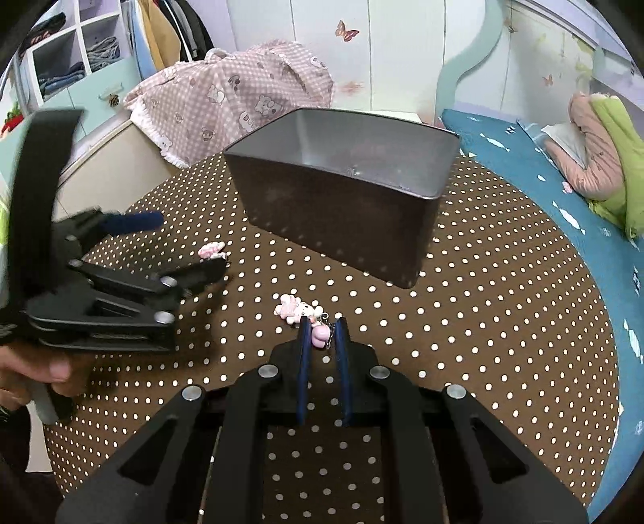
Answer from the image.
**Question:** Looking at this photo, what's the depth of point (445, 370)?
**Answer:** Maybe 4.4 inches.

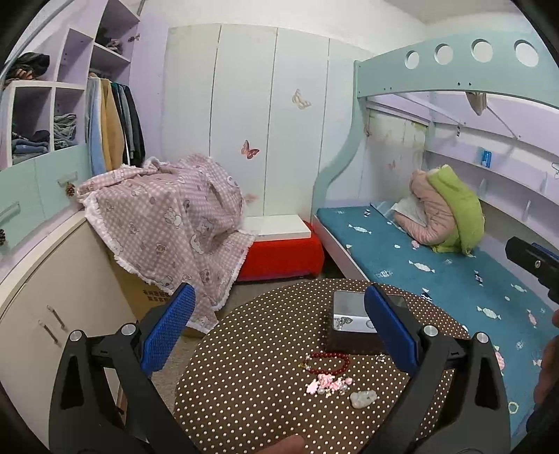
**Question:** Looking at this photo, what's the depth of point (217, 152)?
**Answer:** Maybe 53.4 inches.

